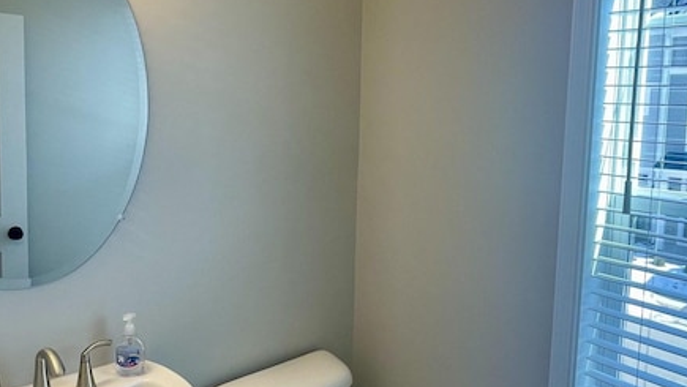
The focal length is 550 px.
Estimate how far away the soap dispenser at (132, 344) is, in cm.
136.2
